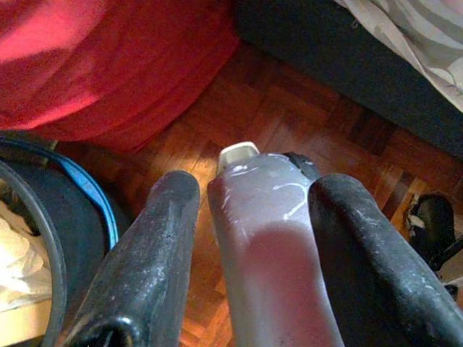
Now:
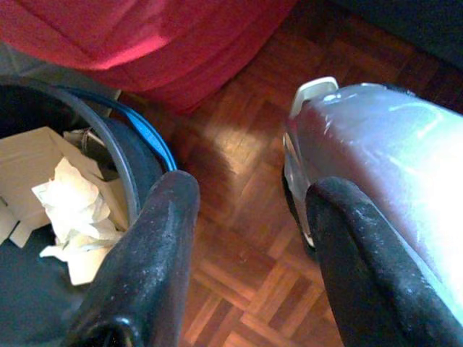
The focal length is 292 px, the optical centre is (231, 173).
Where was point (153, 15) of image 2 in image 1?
[80, 78]
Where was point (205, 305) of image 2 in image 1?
hidden
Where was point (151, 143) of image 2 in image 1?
[87, 191]
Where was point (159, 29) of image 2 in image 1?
[89, 88]
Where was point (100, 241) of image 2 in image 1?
[31, 295]
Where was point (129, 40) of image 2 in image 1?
[56, 102]
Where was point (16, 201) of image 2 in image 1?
out of view
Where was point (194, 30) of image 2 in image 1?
[127, 85]
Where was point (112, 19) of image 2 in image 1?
[34, 87]
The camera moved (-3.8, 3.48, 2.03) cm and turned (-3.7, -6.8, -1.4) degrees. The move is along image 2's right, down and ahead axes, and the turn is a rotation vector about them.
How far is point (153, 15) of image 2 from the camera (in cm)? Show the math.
Match in image 1: (80, 78)
Lens distortion: small
Corrected for the turn = (80, 78) rotated by (3.7, 6.8, 1.4) degrees = (121, 59)
Parallax in y = 59 - 15 = 44 px
Pixels from centre = 59 - 173 = -114 px
Depth = (focal length * move down - pixels from centre * move ahead) / parallax = (292 * 3.48 - (-114) * 2.03) / 44 = (1016.16 - (-231.42)) / 44 = 1247.58 / 44 = 28.4 cm
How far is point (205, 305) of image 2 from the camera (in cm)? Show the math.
Match in image 1: hidden, so can't triangulate
Depth ~ 58.4 cm
